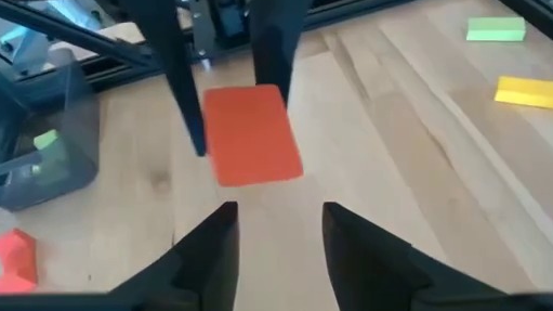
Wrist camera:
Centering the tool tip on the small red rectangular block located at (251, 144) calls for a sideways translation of 1.1 centimeters left.
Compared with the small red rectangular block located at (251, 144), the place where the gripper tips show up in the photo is lower.
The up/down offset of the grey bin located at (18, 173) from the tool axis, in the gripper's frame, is 9.2 centimeters down.
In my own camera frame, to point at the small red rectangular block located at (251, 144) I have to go up.
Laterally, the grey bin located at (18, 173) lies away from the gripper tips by 26.2 centimeters left.
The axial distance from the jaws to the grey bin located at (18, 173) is 24.8 centimeters.
